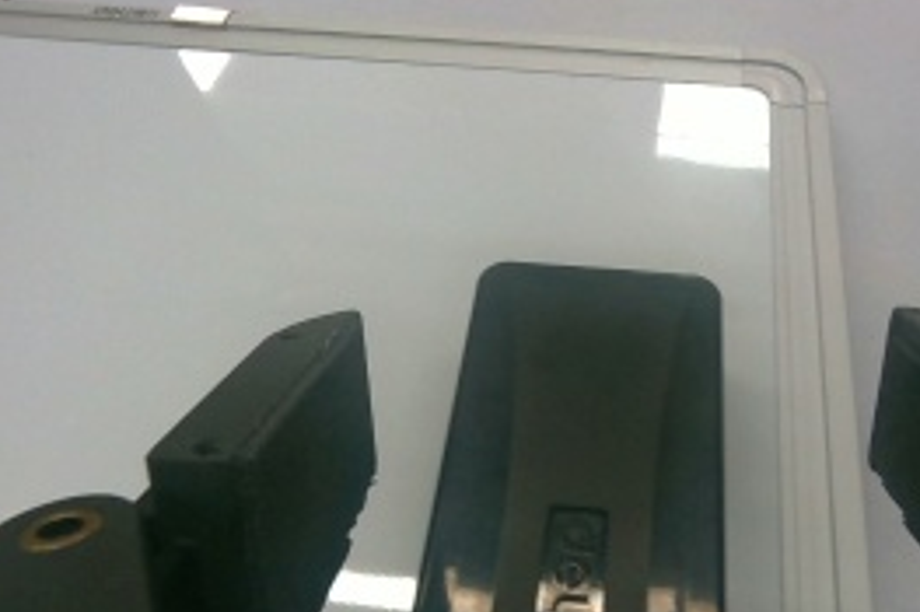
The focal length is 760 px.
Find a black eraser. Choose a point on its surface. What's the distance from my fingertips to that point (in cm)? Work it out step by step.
Where the fingertips would meet: pixel (629, 411), depth ≈ 11.2 cm
Black eraser: pixel (582, 526), depth ≈ 12.9 cm
Ahead = object depth − fingertip depth = 12.9 − 11.2 = 1.7 cm
Right of the fingertips ≈ -0.7 cm
Down from the fingertips ≈ 2.1 cm
Straight-line distance = √(ahead² + right² + down²) = √(1.7² + (-0.7)² + 2.1²) = 2.8 cm
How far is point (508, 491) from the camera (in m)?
0.13
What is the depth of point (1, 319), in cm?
19.5
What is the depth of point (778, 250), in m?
0.20
